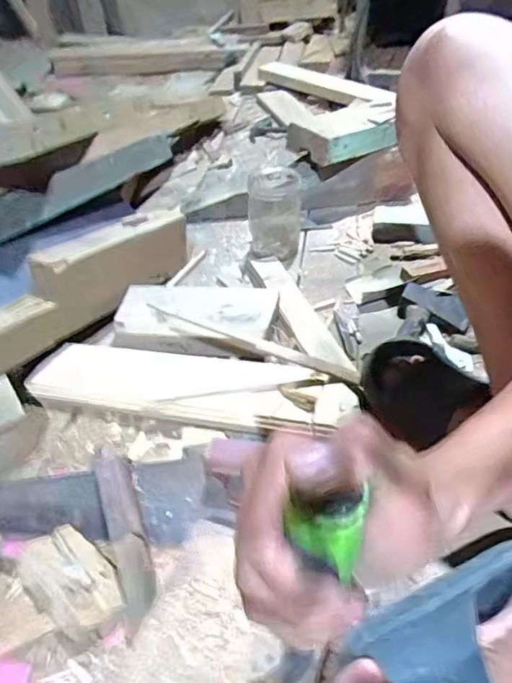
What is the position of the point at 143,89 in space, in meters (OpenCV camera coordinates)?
(-0.494, -1.107, 2.115)

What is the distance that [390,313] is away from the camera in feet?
2.655

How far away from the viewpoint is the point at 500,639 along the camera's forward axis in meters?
0.348

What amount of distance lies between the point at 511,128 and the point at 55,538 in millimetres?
596

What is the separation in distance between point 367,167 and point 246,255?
1.160ft

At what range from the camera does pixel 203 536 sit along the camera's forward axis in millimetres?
449

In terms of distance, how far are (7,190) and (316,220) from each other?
0.641 m

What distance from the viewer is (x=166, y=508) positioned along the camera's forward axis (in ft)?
1.814

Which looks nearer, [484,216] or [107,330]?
[484,216]

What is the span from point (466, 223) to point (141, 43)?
253.0cm

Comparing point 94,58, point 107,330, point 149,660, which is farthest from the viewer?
point 94,58

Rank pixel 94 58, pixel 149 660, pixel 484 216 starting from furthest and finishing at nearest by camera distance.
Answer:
pixel 94 58 → pixel 484 216 → pixel 149 660

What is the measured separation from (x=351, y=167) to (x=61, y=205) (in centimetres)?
60.9

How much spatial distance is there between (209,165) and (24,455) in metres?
1.025

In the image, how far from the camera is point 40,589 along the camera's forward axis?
19.29 inches

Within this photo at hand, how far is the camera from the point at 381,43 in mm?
2026

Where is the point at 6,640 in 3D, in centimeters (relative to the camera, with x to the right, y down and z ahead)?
(-24.1, 28.8, 46.4)

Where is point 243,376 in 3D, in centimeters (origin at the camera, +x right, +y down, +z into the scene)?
(-1.7, 4.8, 65.5)

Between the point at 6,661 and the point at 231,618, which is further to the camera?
the point at 6,661

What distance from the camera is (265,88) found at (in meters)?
1.874

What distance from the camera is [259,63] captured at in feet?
6.568

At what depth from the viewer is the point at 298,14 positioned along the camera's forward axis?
234.8 cm
